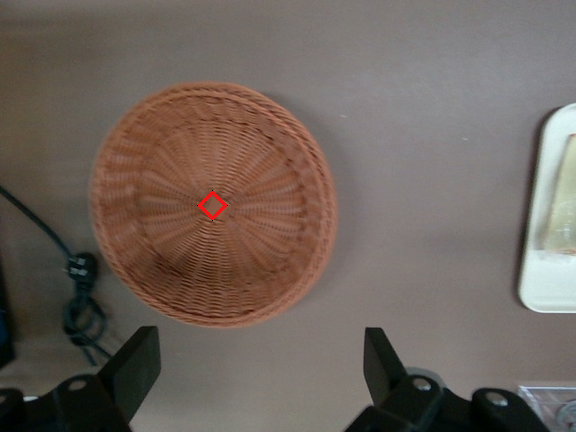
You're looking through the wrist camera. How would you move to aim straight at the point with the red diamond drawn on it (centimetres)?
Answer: left 8.6 centimetres and up 2.4 centimetres
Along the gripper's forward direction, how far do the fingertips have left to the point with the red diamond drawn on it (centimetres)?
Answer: 29.3 centimetres
